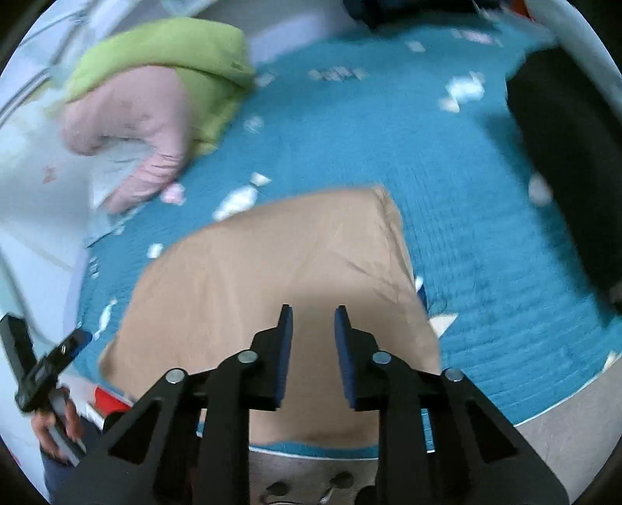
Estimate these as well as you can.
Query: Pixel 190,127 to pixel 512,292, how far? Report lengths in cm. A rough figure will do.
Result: 69
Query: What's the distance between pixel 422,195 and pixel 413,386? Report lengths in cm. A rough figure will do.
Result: 25
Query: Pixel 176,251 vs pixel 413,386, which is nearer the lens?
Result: pixel 413,386
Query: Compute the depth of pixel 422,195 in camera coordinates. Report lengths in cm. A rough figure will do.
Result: 26
